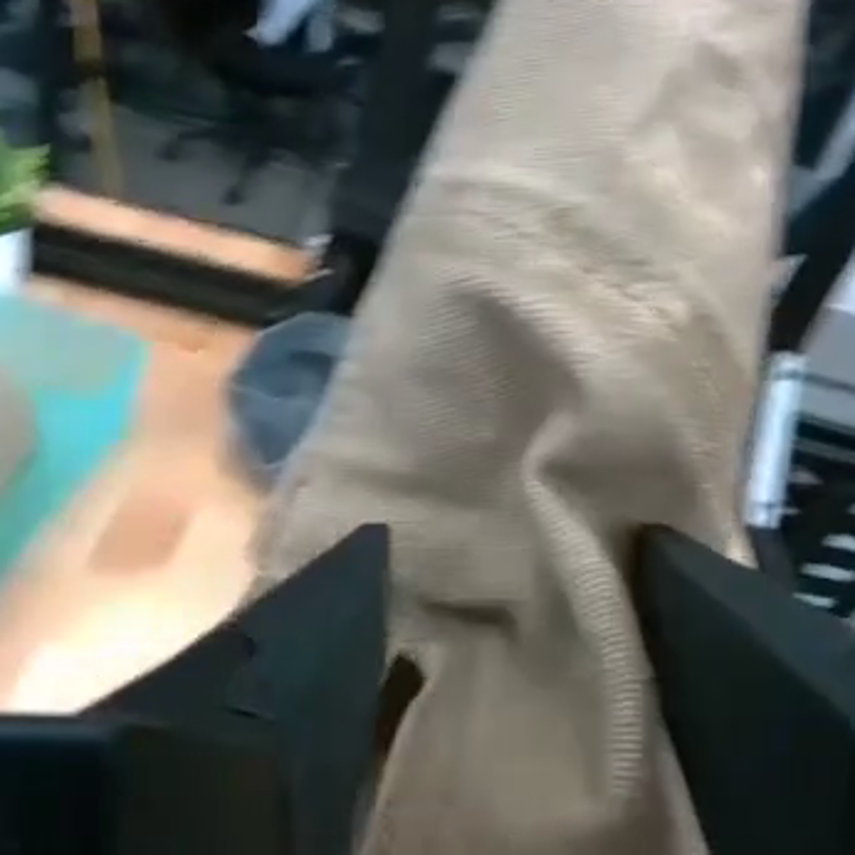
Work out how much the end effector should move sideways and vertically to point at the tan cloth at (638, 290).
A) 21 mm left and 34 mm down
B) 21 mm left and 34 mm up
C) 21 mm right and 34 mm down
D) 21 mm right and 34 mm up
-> D) 21 mm right and 34 mm up
